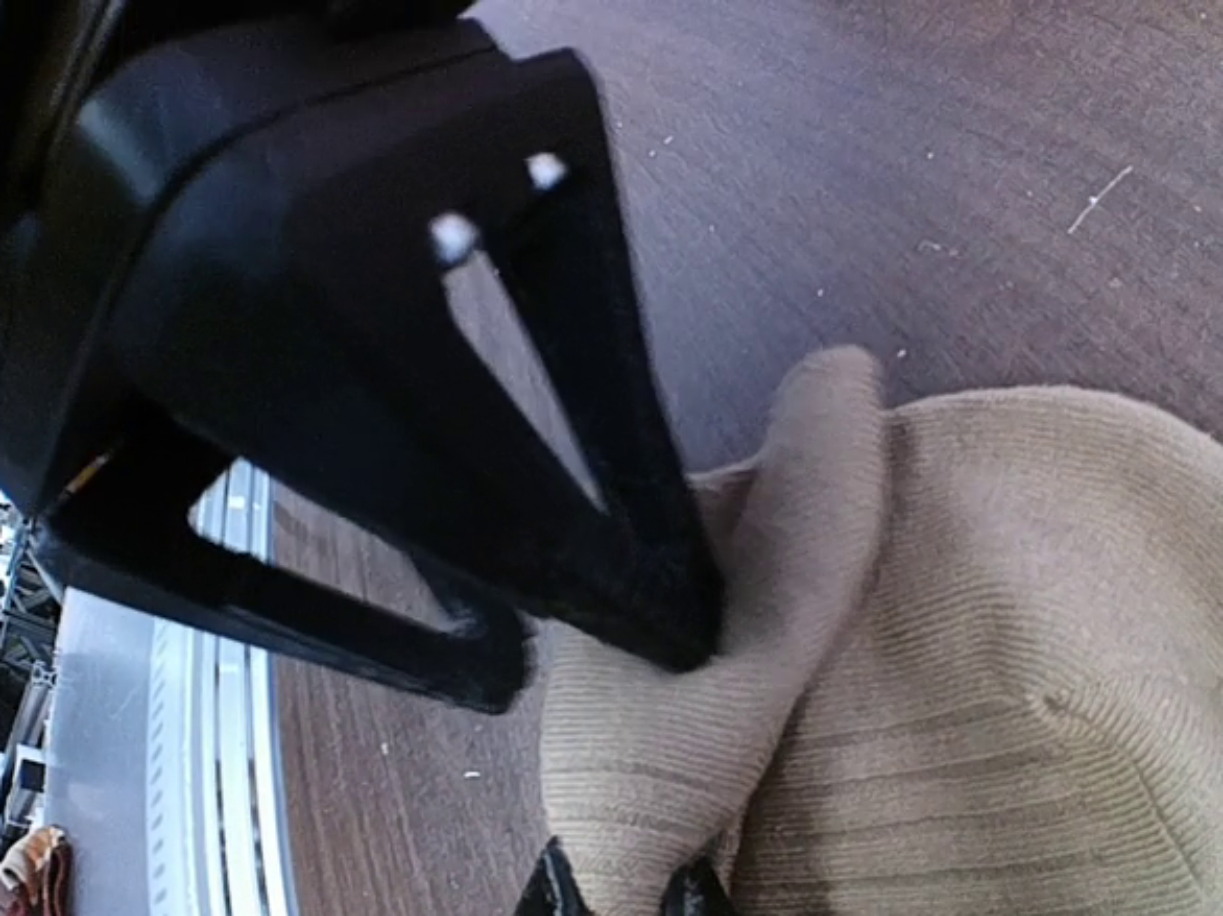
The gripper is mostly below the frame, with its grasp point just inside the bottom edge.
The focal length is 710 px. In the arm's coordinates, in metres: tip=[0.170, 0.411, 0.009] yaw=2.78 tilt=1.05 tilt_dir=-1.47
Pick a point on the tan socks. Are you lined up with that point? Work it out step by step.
Tan socks: pixel (1023, 691)
Spot straight below the gripper: (627, 875)
Gap right in the picture ~ 0.057 m
Gap up in the picture ~ 0.018 m
Picture right, in the arm's axes = (cos(yaw), sin(yaw)) = (cos(2.78), sin(2.78)) = (-0.935, 0.354)
Picture up, in the arm's axes = (-sin(yaw), cos(yaw)) = (-0.354, -0.935)
Move = gap right * picture right + gap up * picture up = 0.057 * (-0.935, 0.354) + 0.018 * (-0.354, -0.935) = (-0.060, 0.003) m
New position = tip + move = (0.170, 0.411) + (-0.060, 0.003) = (0.110, 0.414) m
Length of the move = sqrt((-0.060)**2 + 0.003**2) = 0.060 m
Lined up (within 0.02 m)? 0.060 >= 0.02, so no
